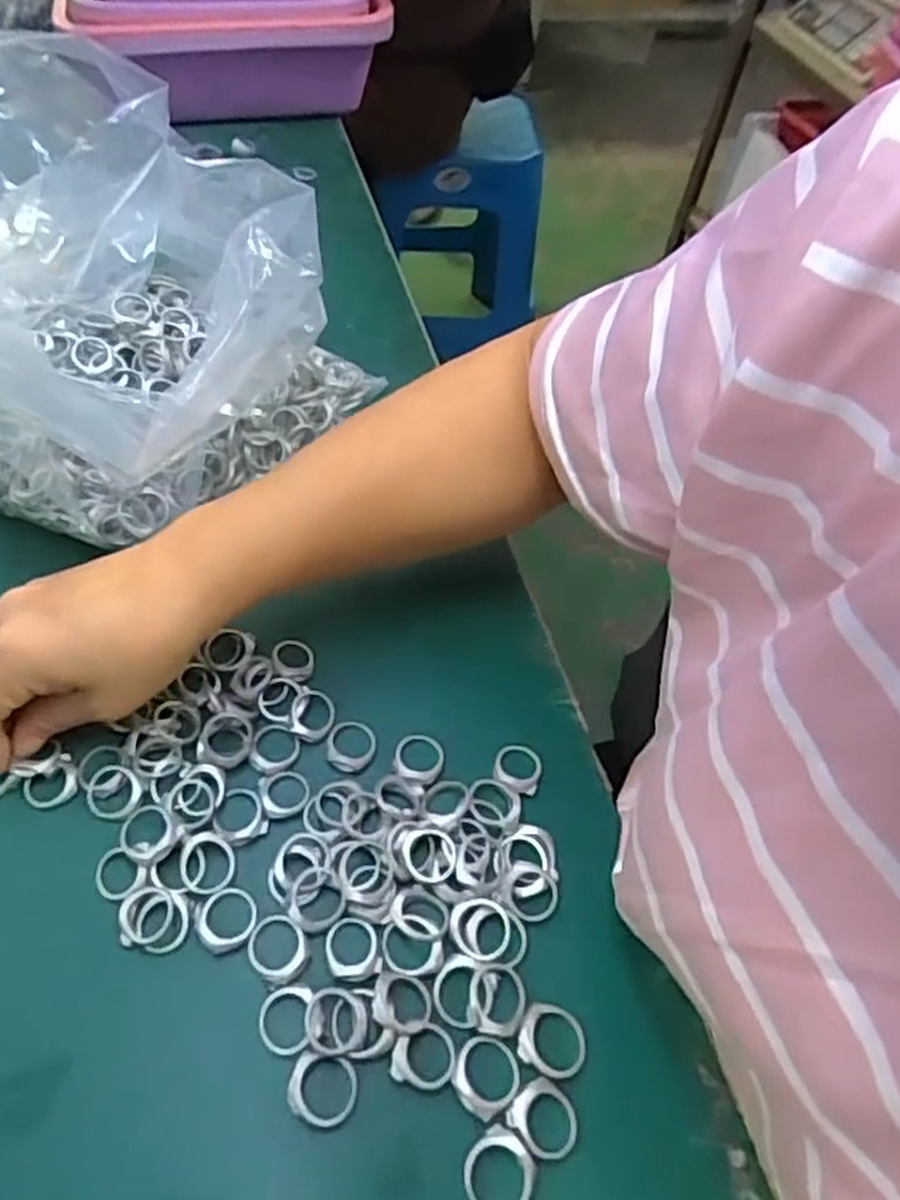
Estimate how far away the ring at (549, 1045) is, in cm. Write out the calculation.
Opposite edges: (550, 1003), (550, 1078)
Real span ≈ 2.7 cm
Span in the image = 1078 − 1003 = 75 px
Focal length ≈ 790 px
Distance = focal length × real span ÷ span in the image = 790 × 2.7 ÷ 75 = 28.4 cm
